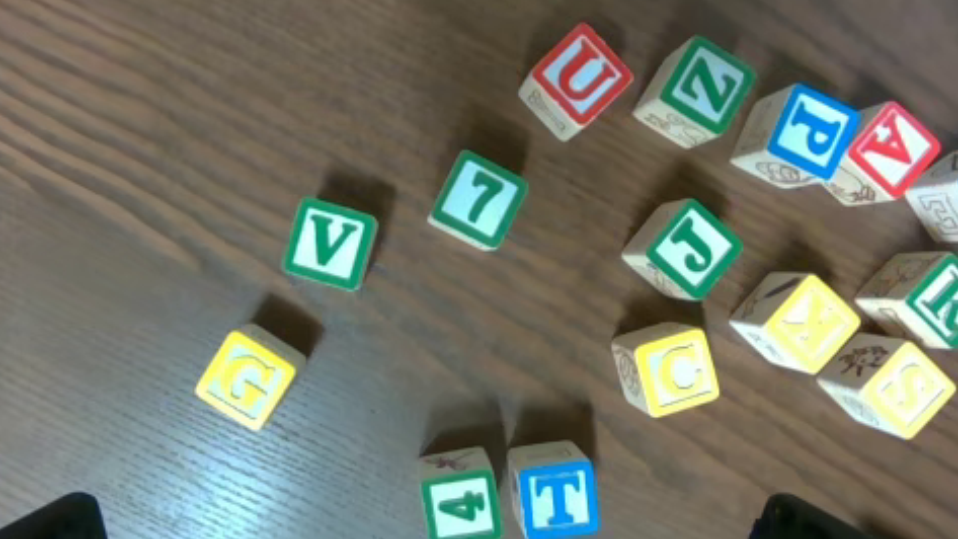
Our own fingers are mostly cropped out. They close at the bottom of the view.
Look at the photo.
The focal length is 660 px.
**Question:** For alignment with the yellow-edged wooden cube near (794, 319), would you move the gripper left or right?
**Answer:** right

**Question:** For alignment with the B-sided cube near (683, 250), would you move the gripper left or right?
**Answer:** right

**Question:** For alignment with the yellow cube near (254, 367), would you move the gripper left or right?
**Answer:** left

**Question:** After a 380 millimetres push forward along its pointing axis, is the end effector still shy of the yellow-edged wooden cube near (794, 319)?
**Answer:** No.

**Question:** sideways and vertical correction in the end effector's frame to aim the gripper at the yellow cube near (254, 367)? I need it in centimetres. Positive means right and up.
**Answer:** [-6.6, -6.4]

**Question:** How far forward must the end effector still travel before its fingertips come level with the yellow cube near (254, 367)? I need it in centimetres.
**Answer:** 14.8

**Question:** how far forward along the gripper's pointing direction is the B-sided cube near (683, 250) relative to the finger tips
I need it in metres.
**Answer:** 0.171

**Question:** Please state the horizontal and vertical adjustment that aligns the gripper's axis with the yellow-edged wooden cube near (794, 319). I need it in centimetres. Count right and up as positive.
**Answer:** [14.9, -5.0]

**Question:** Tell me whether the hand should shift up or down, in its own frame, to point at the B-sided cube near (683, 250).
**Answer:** down

